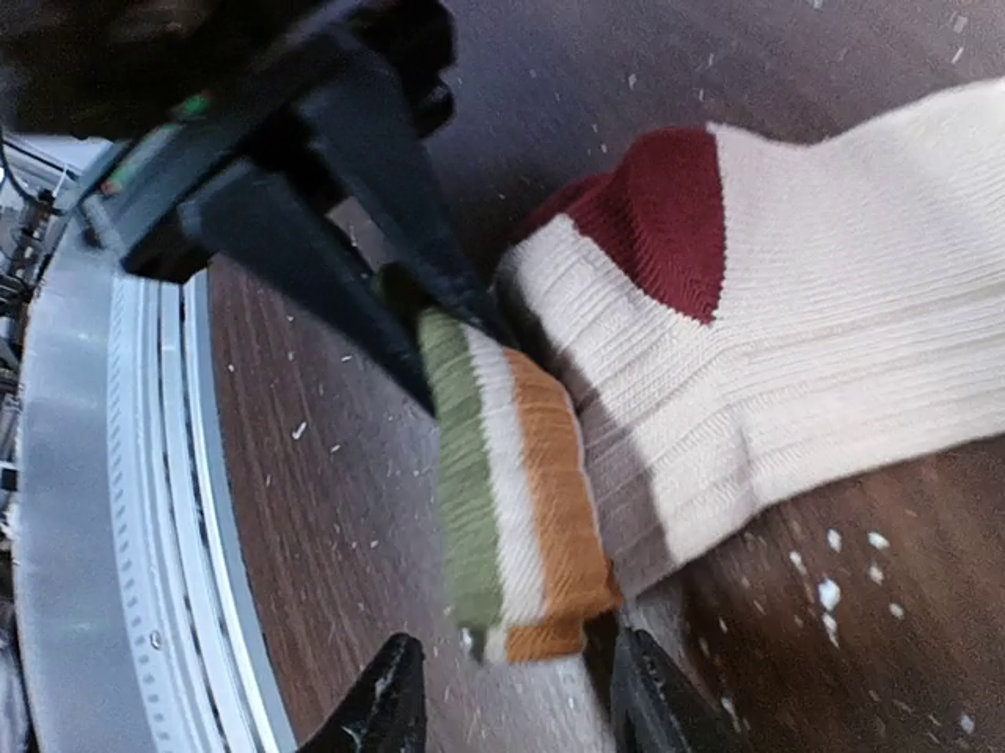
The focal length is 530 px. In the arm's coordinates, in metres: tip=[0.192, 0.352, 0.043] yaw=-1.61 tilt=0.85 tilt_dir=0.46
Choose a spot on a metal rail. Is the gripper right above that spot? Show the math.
Metal rail: at (95, 520)
Going straight down, the gripper lands at: (518, 658)
Gap right in the picture: about -0.344 m
Gap up in the picture: about 0.018 m
Picture right, in the arm's axes = (cos(yaw), sin(yaw)) = (cos(-1.61), sin(-1.61)) = (-0.039, -0.999)
Picture up, in the arm's axes = (-sin(yaw), cos(yaw)) = (0.999, -0.039)
Move = gap right * picture right + gap up * picture up = -0.344 * (-0.039, -0.999) + 0.018 * (0.999, -0.039) = (0.031, 0.343) m
Target = tip + move = (0.192, 0.352) + (0.031, 0.343) = (0.223, 0.695) m
Distance to move = sqrt(0.031^2 + 0.343^2) = 0.344 m
Lined up (within 0.02 m)? 0.344 >= 0.02, so no
